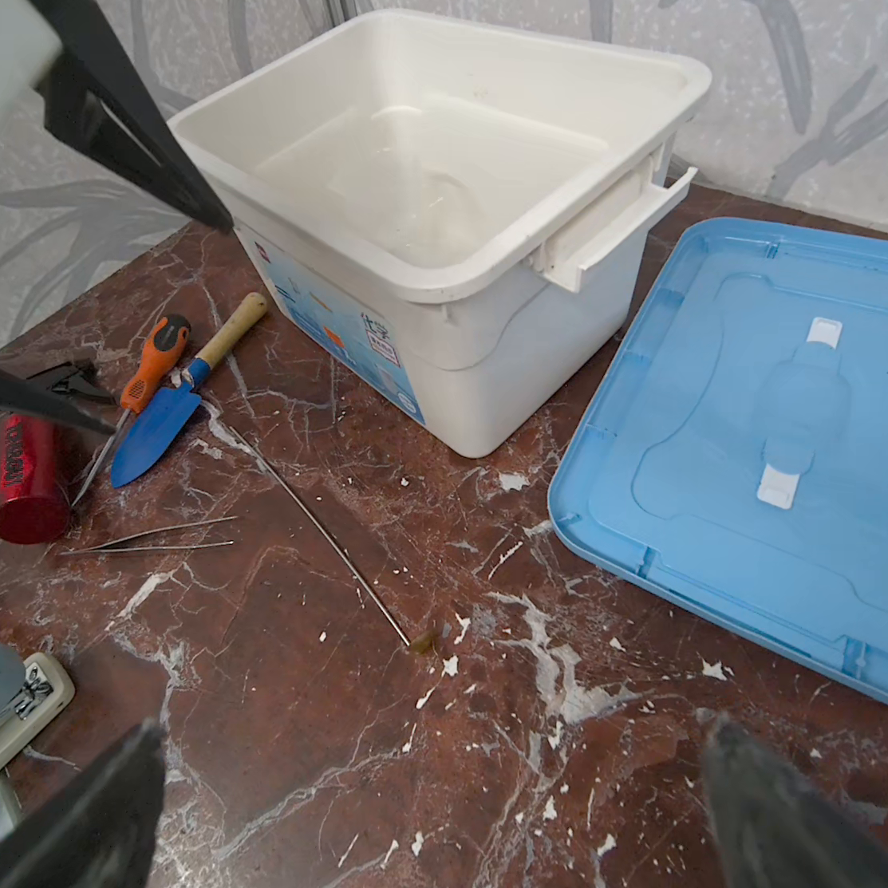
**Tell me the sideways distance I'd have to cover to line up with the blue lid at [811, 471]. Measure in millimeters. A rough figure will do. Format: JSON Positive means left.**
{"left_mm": -244}

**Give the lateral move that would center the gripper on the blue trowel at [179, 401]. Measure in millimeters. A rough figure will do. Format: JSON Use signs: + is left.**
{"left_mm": 214}

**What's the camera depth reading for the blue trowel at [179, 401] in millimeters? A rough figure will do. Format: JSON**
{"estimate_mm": 475}

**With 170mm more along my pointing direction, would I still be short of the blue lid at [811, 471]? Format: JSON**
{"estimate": true}

